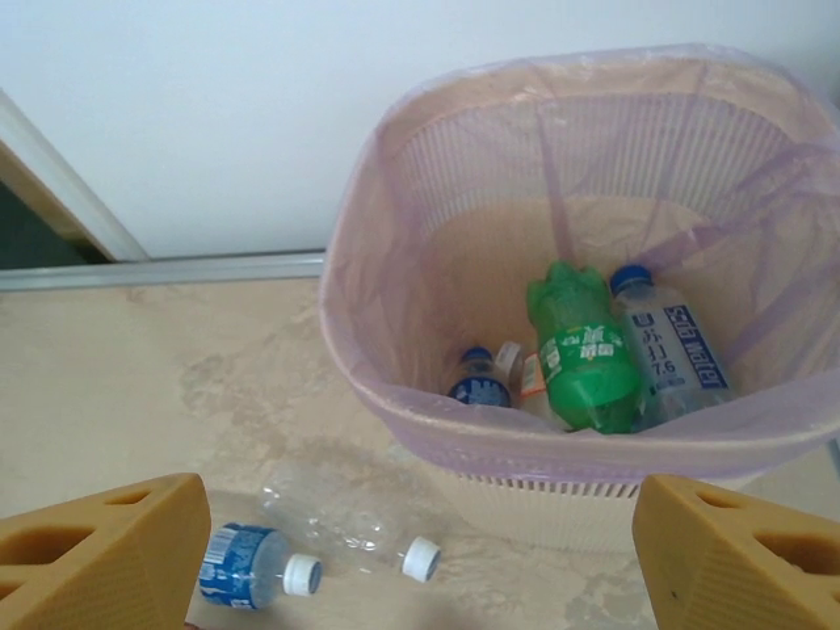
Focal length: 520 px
Given that the bin at pixel (394,263) won't move, must the blue-labelled bottle at pixel (671,349) go left or right to reach it?
Answer: left
In the picture, is the green bottle at pixel (584,349) further left or further right than the bin at pixel (394,263)?
Answer: right
Would a 500 mm advance of the gripper push its fingertips past the spot where they're even with the bin at pixel (394,263)? Write 1 for yes and 0 for no.
Answer: 1
